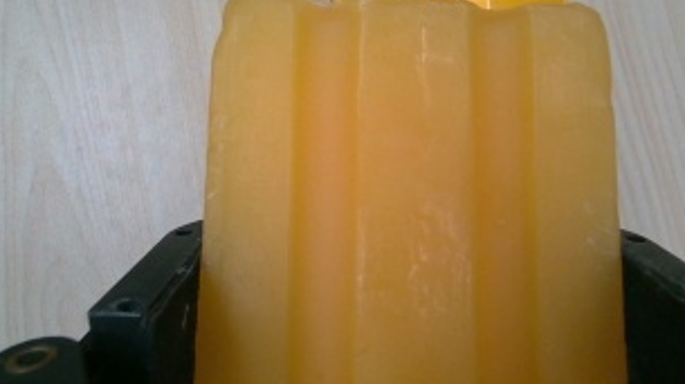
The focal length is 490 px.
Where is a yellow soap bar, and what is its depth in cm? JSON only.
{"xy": [409, 324], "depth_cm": 7.3}
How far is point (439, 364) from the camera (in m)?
0.073
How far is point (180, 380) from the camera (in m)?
0.072
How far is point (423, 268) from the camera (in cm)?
7.4
